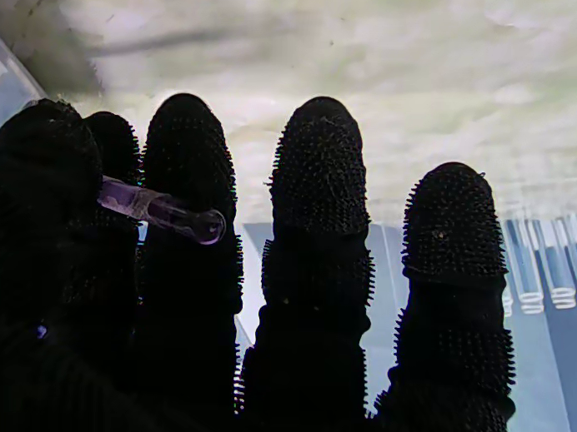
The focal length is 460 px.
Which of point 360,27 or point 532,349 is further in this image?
point 532,349

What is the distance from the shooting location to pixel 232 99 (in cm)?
21.4

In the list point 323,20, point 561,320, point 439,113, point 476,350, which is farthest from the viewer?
point 561,320

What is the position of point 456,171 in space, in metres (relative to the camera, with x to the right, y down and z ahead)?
(0.036, -0.010, 0.114)

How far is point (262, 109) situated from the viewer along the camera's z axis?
0.231 m

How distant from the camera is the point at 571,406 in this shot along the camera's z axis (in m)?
0.607

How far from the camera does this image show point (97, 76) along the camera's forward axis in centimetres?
17.8

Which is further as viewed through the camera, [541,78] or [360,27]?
[541,78]

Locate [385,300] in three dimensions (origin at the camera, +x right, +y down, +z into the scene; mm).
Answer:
(108, 98, 577)

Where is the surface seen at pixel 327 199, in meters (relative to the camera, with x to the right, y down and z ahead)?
(0.008, -0.004, 0.105)

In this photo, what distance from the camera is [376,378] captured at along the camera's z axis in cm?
56.0

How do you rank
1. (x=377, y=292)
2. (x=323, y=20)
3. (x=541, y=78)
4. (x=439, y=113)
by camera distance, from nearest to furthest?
1. (x=323, y=20)
2. (x=541, y=78)
3. (x=439, y=113)
4. (x=377, y=292)

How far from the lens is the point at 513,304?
62.5 cm

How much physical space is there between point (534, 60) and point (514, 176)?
19.8cm

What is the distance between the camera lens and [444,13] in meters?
0.172

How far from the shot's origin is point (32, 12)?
0.443 feet

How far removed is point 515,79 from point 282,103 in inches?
4.05

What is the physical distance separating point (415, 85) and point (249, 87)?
7.6cm

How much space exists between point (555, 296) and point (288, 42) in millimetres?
584

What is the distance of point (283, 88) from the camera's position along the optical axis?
21.2 centimetres

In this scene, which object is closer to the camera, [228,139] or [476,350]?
[476,350]

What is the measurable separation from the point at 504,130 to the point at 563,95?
4.2cm
